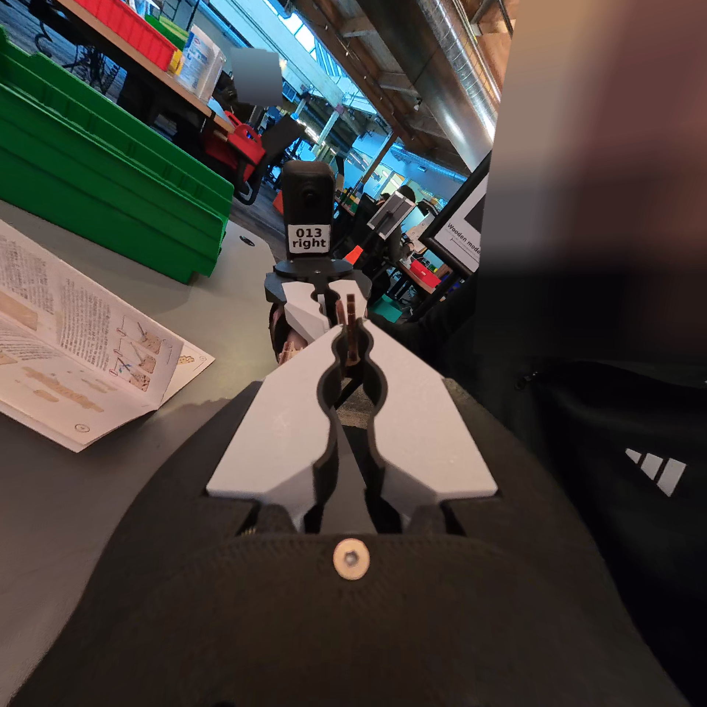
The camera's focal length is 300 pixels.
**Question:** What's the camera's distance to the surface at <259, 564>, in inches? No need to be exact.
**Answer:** Approximately 2 in.

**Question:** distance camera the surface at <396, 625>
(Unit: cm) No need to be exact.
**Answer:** Depth: 4 cm.

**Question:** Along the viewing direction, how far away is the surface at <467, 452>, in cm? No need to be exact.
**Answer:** It's 7 cm away.

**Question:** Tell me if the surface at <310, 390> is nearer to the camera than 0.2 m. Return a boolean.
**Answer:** True

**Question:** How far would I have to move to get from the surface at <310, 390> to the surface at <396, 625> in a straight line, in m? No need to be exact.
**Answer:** My estimate is 0.06 m.

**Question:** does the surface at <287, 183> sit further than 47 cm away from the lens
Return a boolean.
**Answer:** False

